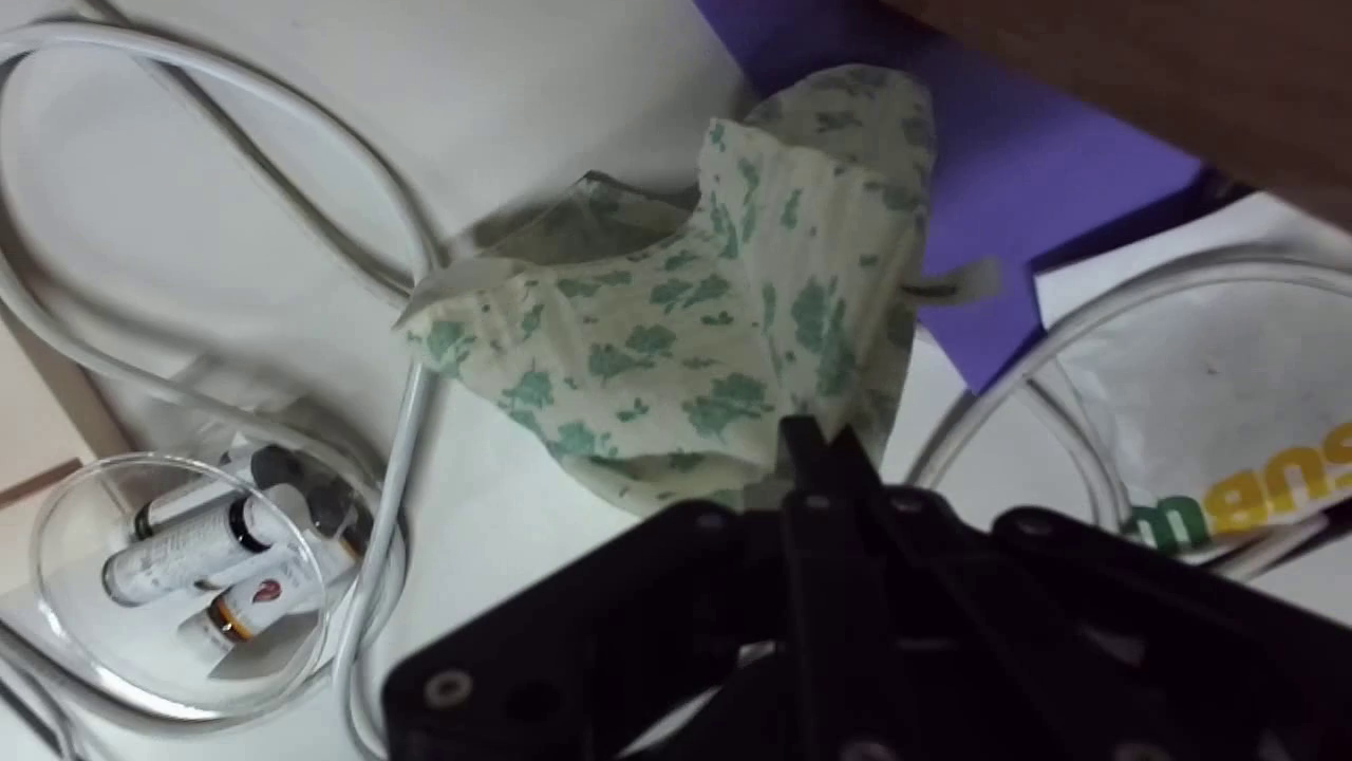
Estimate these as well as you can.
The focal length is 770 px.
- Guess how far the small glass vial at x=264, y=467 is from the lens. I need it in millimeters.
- In this image, the depth of the small glass vial at x=264, y=467 is roughly 320 mm.
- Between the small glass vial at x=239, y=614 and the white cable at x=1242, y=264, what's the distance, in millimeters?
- Measured in 3D, the distance from the small glass vial at x=239, y=614 to the white cable at x=1242, y=264 is 429 mm.
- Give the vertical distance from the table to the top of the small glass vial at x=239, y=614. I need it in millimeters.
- Measured up from the table, the highest point of the small glass vial at x=239, y=614 is at 54 mm.
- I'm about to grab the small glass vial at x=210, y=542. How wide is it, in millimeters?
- Edge to edge, the small glass vial at x=210, y=542 spans 24 mm.
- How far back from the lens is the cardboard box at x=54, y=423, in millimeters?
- The cardboard box at x=54, y=423 lies at roughly 356 mm from the camera.
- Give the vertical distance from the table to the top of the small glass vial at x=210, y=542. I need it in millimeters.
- Measured up from the table, the highest point of the small glass vial at x=210, y=542 is at 71 mm.
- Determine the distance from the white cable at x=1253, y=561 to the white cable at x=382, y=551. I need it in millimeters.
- A string stretched from the white cable at x=1253, y=561 to the white cable at x=382, y=551 would measure 377 mm.
